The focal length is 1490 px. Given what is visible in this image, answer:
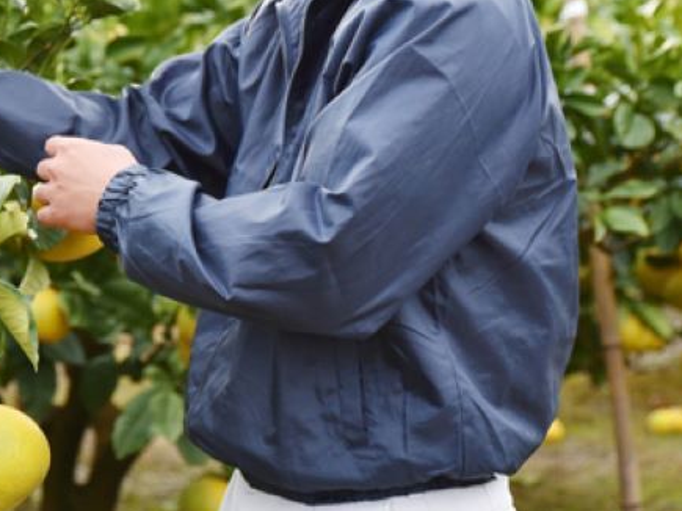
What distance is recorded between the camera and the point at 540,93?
4.81ft

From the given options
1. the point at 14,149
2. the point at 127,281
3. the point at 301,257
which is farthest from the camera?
the point at 127,281

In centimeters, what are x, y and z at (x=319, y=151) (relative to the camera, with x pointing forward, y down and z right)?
(134, -9, -2)

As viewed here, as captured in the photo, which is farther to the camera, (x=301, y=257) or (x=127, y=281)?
(x=127, y=281)

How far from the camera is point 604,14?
3686 mm

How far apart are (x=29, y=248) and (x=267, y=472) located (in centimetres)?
52

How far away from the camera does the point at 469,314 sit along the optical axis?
1477mm

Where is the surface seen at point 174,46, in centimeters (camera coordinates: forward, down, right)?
(291, -41, -33)

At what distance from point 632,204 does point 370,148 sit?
2.05 metres

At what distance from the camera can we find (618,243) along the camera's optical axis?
128 inches

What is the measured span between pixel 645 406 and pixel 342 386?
15.4ft

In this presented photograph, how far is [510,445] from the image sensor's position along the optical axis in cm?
151

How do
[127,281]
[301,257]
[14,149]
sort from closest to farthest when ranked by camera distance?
[301,257], [14,149], [127,281]

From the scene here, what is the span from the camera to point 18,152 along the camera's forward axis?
164 cm

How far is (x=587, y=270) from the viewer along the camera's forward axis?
3.51 m

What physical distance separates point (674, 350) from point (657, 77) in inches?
158

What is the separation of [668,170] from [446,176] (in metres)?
1.95

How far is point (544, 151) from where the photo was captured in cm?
152

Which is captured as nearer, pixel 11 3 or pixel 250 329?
pixel 250 329

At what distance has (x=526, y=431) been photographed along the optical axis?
1548 mm

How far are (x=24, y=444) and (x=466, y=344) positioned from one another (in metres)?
0.44

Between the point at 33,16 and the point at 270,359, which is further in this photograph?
the point at 33,16

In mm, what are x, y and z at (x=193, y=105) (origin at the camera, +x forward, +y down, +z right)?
(1789, -181, -178)
